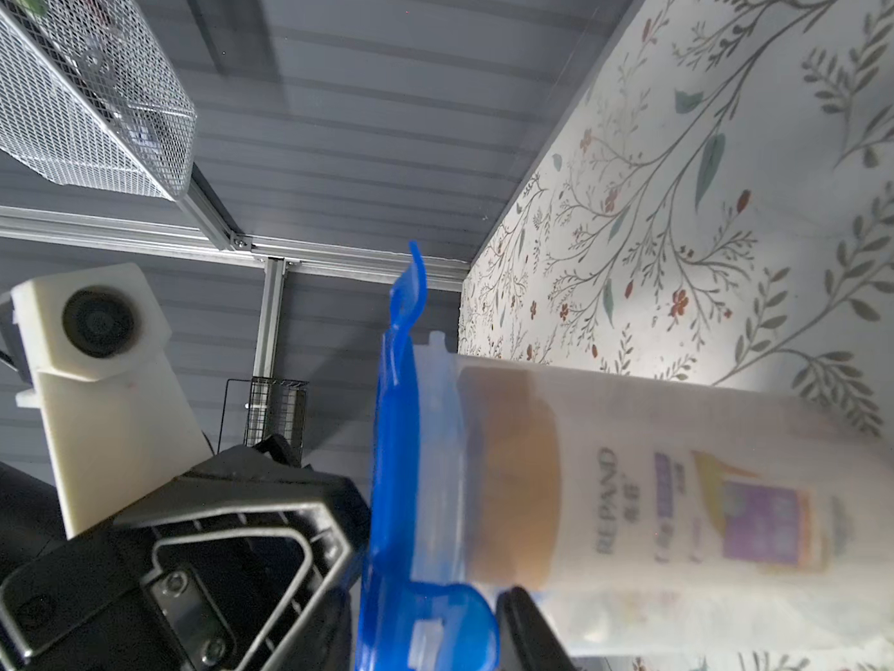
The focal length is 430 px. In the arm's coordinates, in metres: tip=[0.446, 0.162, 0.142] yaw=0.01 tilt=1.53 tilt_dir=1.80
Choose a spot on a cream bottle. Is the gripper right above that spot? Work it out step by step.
Cream bottle: at (700, 513)
Going straight down, the gripper lands at: (565, 622)
Offset right in the image ≈ 0.017 m
Offset up in the image ≈ 0.019 m
Image right, in the arm's axes = (cos(yaw), sin(yaw)) = (cos(0.01), sin(0.01)) = (1.000, 0.010)
Image up, in the arm's axes = (-sin(yaw), cos(yaw)) = (-0.010, 1.000)
Move = offset right · image right + offset up · image up = 0.017 · (1.000, 0.010) + 0.019 · (-0.010, 1.000) = (0.017, 0.019) m
Goal = tip + move = (0.446, 0.162) + (0.017, 0.019) = (0.463, 0.181) m
Length of the move = √(0.017² + 0.019²) = 0.025 m
Lined up (within 0.02 m)? 0.025 ≥ 0.02, so no
